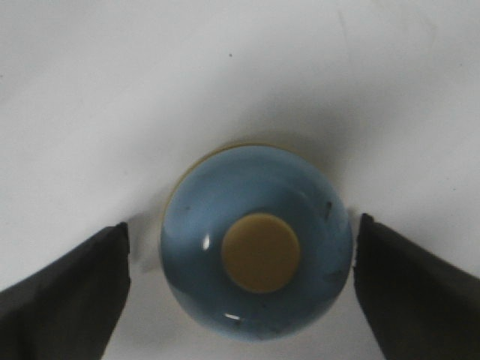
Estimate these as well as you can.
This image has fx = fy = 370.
[request] With the gripper opened to 0.08 meters, will the bell at pixel column 256, row 241 fit between the fingers? True or false?
[reply] true
[request] Let me know the depth of the bell at pixel column 256, row 241. Roughly is fine.
[reply] About 0.09 meters.
